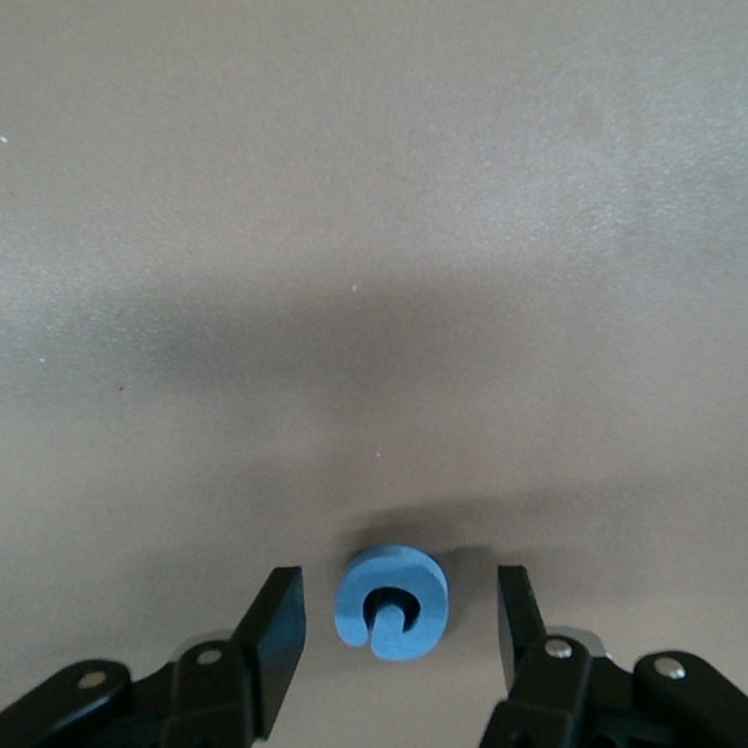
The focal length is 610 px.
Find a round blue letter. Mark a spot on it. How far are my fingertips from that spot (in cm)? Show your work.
Where the fingertips would meet: pixel (398, 596), depth ≈ 16.4 cm
Round blue letter: pixel (390, 602), depth ≈ 16.8 cm
Forward = object depth - fingertip depth = 16.8 - 16.4 = 0.4 cm
Right of the fingertips ≈ -0.3 cm
Down from the fingertips ≈ 0.3 cm
Total distance = √(forward² + right² + down²) = √(0.4² + (-0.3)² + 0.3²) = 0.6 cm
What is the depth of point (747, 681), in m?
0.177
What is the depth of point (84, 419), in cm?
16.7
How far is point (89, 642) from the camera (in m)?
0.179
